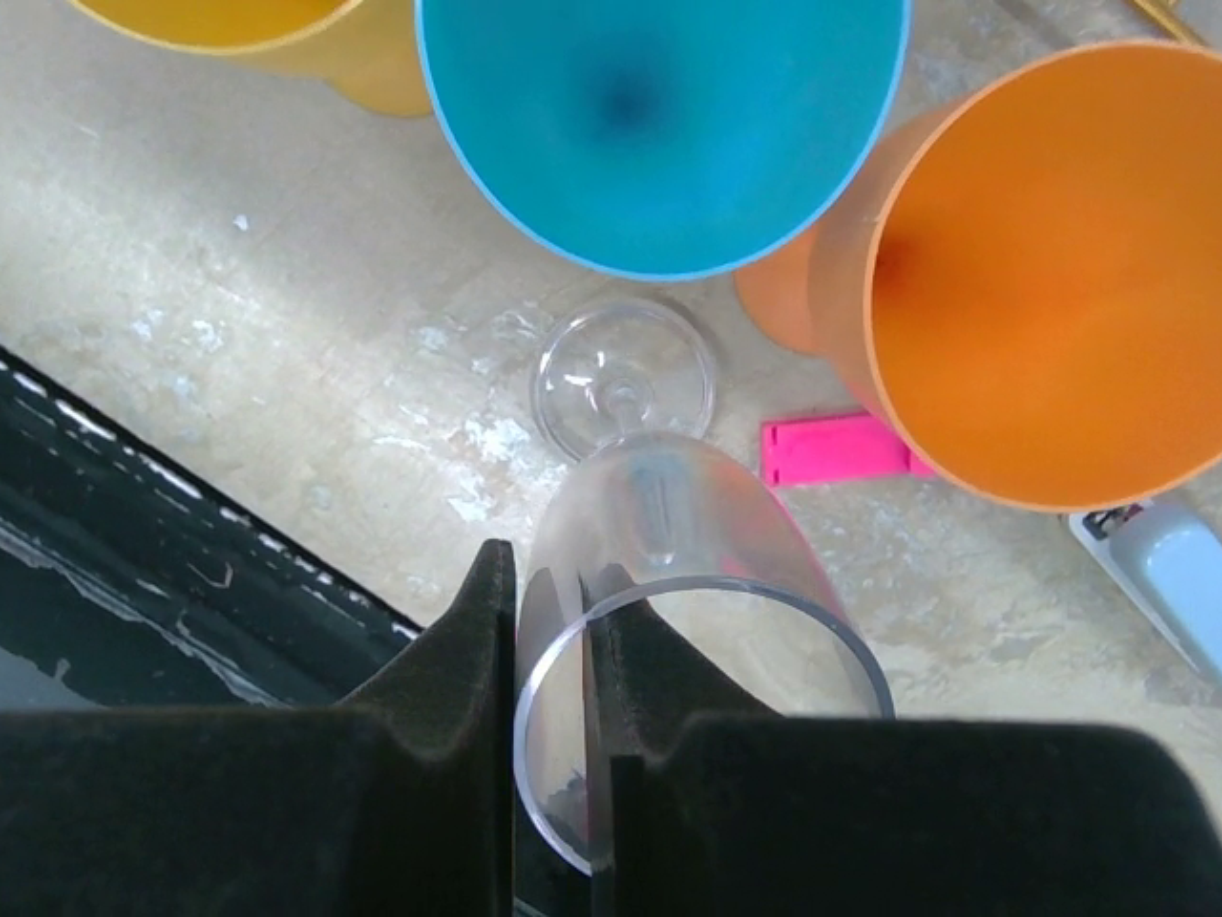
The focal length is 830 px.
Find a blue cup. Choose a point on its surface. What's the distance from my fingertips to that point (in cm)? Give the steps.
Where the fingertips would meet: pixel (554, 556), depth ~ 15.0 cm
Blue cup: pixel (718, 81), depth ~ 20.8 cm
Ahead = object depth - fingertip depth = 20.8 - 15.0 = 5.8 cm
Right of the fingertips ~ 4.1 cm
Down from the fingertips ~ -11.4 cm
Straight-line distance = sqrt(ahead**2 + right**2 + down**2) = sqrt(5.8**2 + 4.1**2 + (-11.4)**2) = 13.4 cm
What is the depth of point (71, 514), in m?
0.337
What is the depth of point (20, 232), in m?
0.309
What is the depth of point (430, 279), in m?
0.311
